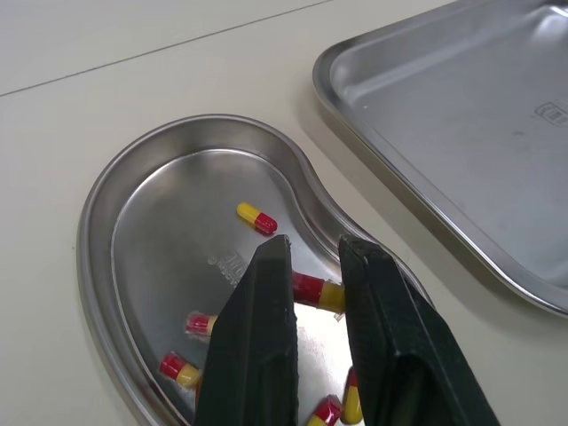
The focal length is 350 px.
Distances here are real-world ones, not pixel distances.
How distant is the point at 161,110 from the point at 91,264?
11.5 centimetres

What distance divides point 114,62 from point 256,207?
0.17m

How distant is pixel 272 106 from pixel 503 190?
0.15 m

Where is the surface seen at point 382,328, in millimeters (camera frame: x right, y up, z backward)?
(17, -21, -63)

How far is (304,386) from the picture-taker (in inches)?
5.37

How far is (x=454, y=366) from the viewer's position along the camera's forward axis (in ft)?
0.19

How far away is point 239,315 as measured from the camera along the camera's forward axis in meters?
0.07

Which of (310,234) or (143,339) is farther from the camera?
(310,234)

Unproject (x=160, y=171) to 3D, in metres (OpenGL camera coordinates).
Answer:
(-0.069, 0.023, -0.191)

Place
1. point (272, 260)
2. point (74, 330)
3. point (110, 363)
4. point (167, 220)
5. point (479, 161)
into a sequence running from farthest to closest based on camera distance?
point (479, 161)
point (167, 220)
point (74, 330)
point (110, 363)
point (272, 260)

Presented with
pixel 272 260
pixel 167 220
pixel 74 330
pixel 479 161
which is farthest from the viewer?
pixel 479 161

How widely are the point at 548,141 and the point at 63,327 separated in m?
0.29

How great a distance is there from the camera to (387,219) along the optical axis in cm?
18.4

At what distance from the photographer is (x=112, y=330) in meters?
0.14

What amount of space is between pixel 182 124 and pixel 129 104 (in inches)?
2.36

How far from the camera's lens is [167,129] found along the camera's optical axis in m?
0.19

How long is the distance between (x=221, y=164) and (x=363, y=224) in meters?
0.08

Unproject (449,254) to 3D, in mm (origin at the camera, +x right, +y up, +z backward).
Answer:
(81, -20, -174)

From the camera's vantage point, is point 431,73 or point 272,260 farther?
point 431,73

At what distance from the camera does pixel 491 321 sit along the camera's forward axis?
15.7cm

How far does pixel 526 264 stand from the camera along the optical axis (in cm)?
17.2

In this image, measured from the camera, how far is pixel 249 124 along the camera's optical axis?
0.20m
